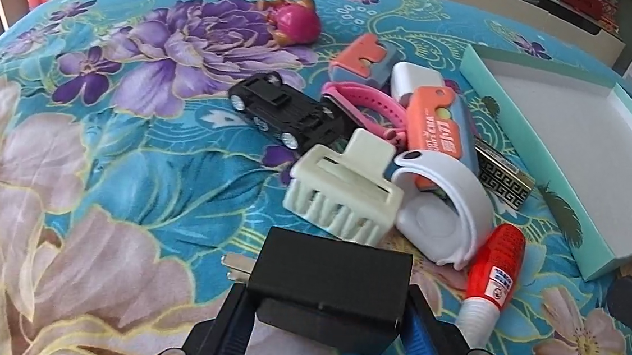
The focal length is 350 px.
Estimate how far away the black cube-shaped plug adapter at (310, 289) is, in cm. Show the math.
Physical size: about 4.8 cm
Edges: (250, 277), (403, 308)
Size in pixels = sqrt((403 - 250)^2 + (308 - 277)^2) = 156 px
Depth = focal length * physical size / size in pixels = 350 * 4.8 / 156 = 10.8 cm
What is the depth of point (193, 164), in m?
0.188
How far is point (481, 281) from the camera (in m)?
0.151
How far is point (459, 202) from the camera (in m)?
0.147
